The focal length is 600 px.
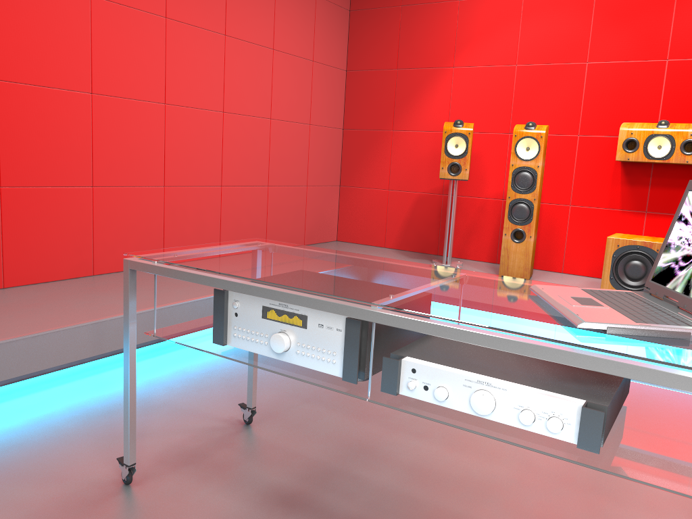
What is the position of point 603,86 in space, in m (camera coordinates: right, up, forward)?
(1.78, 1.20, 4.15)

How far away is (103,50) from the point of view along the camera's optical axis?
3.25 meters

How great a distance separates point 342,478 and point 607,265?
2517 mm

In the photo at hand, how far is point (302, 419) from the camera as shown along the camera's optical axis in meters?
2.27

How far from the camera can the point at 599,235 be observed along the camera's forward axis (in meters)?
4.26

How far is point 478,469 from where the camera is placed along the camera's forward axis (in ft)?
6.46

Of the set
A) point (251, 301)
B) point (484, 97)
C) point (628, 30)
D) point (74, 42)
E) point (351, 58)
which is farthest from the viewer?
point (351, 58)

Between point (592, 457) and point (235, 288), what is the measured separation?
0.83m

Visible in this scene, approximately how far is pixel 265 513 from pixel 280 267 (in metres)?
0.69

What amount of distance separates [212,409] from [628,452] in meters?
1.61

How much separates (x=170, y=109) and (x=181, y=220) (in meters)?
0.70

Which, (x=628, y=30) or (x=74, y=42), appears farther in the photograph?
(x=628, y=30)

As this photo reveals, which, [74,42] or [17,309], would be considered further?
[74,42]

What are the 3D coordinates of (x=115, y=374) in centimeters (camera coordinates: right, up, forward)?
(-101, -50, 261)

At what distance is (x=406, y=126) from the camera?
16.3ft

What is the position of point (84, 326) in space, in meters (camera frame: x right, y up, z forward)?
(-1.08, -0.28, 2.47)

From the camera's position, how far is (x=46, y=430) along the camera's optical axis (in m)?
2.06

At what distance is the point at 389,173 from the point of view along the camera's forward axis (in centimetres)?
511

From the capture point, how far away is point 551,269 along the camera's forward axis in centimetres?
447

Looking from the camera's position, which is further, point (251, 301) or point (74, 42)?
point (74, 42)

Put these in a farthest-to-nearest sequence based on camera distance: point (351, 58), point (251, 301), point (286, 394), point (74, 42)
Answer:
point (351, 58)
point (74, 42)
point (286, 394)
point (251, 301)

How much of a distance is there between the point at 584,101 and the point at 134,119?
3016mm

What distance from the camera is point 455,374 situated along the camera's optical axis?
3.89 feet
